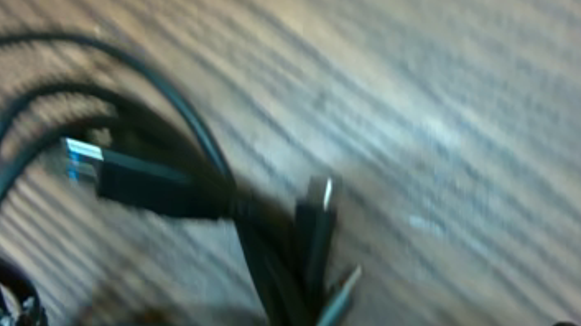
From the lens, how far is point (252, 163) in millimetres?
148

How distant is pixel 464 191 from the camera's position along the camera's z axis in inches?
5.58

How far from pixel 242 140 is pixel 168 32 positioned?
39 mm

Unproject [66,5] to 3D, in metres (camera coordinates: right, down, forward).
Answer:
(-0.067, -0.047, 0.159)

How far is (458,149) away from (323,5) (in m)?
0.06

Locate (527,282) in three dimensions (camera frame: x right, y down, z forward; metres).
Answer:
(0.062, 0.031, 0.138)

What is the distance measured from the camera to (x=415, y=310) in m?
0.14

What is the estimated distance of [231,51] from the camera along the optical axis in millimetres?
152

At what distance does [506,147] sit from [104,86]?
0.11 m

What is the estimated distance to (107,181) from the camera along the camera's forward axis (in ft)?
0.46

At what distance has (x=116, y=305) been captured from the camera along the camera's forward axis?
14.8cm

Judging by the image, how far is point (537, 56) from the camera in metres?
0.14

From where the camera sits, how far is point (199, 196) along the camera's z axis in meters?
0.14

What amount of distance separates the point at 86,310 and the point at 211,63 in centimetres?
7.7

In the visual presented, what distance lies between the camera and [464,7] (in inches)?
5.77

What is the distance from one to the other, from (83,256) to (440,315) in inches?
3.88

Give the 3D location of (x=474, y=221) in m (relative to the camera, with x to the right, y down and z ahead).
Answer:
(0.049, 0.015, 0.141)
